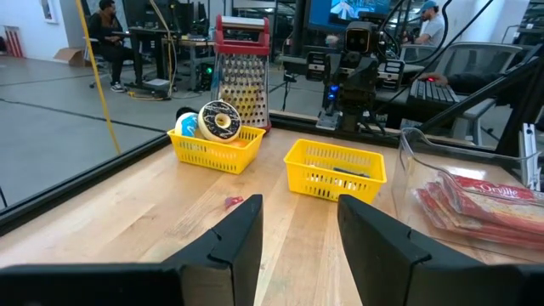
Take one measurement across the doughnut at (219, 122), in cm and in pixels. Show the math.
Real size: about 8.0 cm
Opposite edges: (198, 121), (240, 121)
Size in the image = 240 - 198 = 42 px
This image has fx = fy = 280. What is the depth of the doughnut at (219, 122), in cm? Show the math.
Distance = focal length * real size / size in the image = 280 * 8.0 / 42 = 53.3 cm
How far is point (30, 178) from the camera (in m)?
1.891
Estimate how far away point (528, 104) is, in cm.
56.7
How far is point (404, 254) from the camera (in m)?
0.062
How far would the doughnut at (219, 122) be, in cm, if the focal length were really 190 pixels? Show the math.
Distance = focal length * real size / size in the image = 190 * 8.0 / 42 = 36.2 cm
